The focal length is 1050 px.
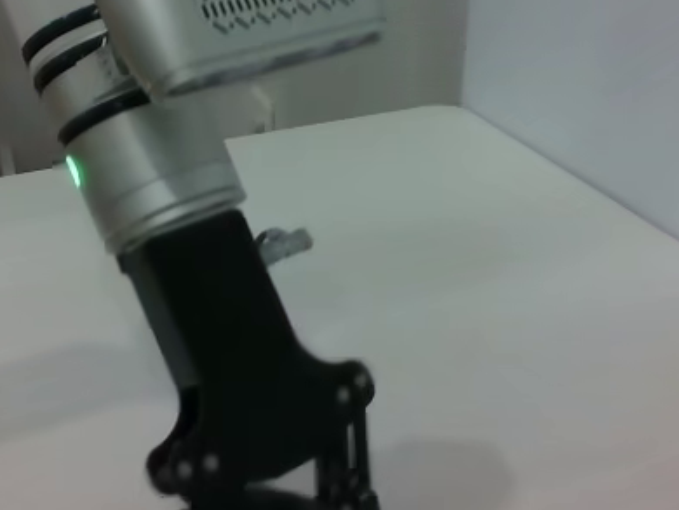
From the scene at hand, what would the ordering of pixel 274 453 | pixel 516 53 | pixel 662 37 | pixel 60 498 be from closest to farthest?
pixel 274 453 → pixel 60 498 → pixel 662 37 → pixel 516 53

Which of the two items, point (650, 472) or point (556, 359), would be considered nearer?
point (650, 472)

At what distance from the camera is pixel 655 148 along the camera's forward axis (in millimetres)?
675

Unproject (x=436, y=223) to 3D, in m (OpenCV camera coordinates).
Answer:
(0.062, -0.020, 0.685)

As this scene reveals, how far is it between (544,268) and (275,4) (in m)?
0.357

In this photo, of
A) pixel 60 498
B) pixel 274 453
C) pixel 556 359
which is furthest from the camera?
pixel 556 359

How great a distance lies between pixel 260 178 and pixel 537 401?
281 mm

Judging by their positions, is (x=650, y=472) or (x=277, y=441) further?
(x=650, y=472)

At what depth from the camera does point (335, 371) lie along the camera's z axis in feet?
1.243

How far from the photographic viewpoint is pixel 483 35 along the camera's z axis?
0.816 m

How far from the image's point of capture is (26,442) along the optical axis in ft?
1.617

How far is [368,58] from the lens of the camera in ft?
4.368

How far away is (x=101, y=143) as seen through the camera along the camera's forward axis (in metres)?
0.350

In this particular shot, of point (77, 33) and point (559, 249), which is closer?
point (77, 33)

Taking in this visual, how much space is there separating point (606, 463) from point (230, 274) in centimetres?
22.5

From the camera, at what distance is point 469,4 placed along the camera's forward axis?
0.824 metres

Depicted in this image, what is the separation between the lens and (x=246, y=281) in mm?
364

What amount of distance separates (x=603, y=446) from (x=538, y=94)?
0.333m

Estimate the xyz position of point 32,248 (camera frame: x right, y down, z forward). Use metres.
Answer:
(-0.189, -0.004, 0.644)

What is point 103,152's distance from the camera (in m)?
0.350

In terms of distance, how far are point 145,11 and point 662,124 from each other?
1.439 ft

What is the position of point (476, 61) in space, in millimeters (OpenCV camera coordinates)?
(108, -153, 830)

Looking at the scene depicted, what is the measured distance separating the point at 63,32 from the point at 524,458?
0.285 m
